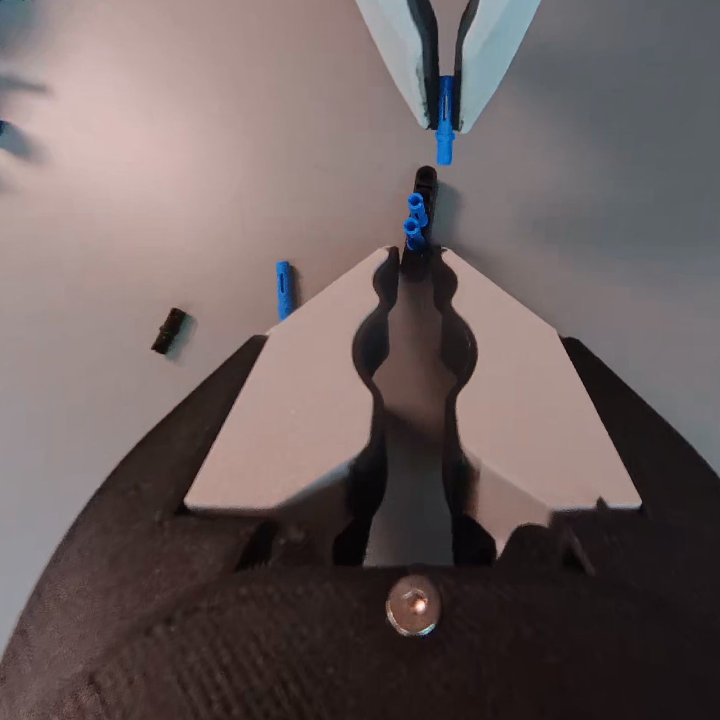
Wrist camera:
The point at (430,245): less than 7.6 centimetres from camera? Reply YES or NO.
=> NO
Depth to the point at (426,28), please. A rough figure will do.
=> 9 centimetres
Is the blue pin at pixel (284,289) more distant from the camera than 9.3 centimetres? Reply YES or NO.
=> YES
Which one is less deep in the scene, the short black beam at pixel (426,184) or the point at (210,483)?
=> the point at (210,483)
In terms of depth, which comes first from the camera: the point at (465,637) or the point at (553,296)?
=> the point at (465,637)
